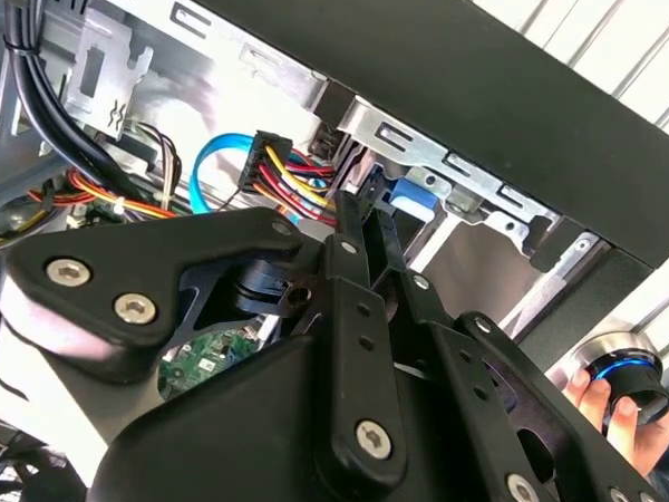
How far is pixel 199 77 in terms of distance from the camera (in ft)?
0.958

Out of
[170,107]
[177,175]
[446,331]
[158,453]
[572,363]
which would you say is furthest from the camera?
[572,363]

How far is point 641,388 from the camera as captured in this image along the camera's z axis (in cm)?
34.9

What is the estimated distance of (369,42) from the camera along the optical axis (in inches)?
4.86

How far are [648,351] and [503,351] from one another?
34.6cm

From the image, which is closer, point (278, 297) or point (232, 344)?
point (278, 297)

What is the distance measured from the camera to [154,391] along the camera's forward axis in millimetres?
72

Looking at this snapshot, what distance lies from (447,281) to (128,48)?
0.747ft

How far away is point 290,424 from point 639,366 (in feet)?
1.300

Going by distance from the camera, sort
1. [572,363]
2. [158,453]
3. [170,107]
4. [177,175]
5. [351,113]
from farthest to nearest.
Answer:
1. [572,363]
2. [170,107]
3. [177,175]
4. [351,113]
5. [158,453]

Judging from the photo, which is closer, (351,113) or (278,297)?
(278,297)

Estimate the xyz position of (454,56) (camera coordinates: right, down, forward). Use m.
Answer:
(0.034, -0.055, 0.124)

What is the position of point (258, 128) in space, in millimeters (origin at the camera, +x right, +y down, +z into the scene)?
(-53, -85, 306)

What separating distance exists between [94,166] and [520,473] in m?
0.226

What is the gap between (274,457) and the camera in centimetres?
6.3

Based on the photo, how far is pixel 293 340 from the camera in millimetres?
87

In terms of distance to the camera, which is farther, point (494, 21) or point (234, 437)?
point (494, 21)

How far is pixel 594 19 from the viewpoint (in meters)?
0.276

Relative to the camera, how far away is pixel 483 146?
136 millimetres

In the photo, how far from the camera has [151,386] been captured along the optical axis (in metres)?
0.072

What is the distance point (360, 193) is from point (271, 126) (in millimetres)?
157

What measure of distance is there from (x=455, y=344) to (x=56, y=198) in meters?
0.285

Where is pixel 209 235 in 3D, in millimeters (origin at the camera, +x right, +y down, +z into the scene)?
(-28, -3, 98)
